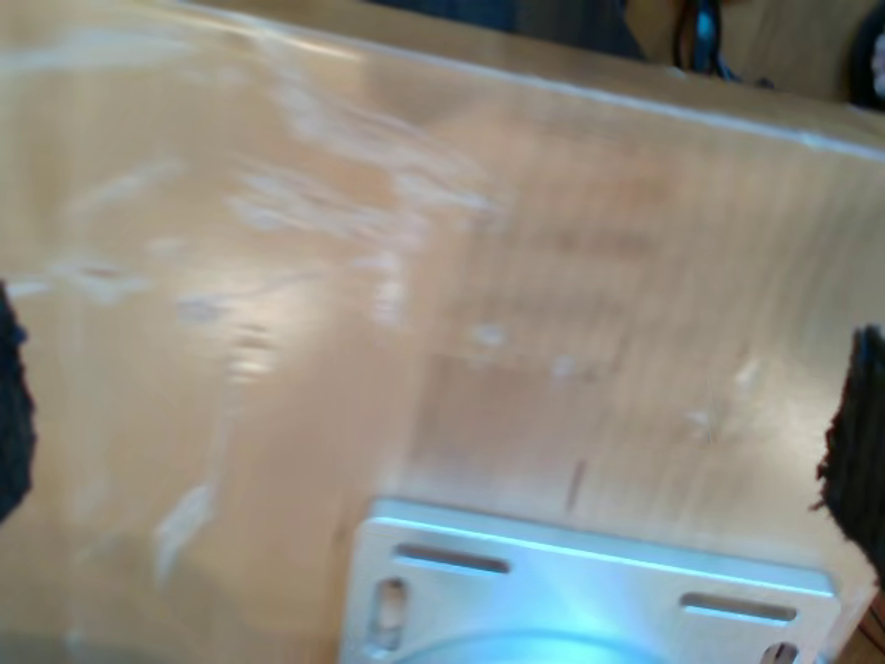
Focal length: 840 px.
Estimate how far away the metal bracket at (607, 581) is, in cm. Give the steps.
True size ≈ 12.9 cm
Opposite edges: (350, 581), (833, 581)
Size in the image = 833 − 350 = 483 px
Distance from the camera = focal length × true size ÷ size in the image = 840 × 12.9 ÷ 483 = 22.4 cm
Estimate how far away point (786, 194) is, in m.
0.182
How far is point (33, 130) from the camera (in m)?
0.184
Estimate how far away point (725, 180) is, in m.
0.182
